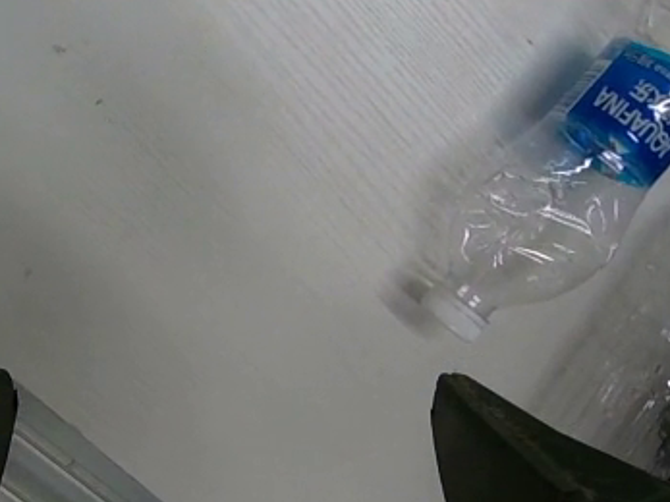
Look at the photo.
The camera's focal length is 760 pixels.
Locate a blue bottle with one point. <609, 151>
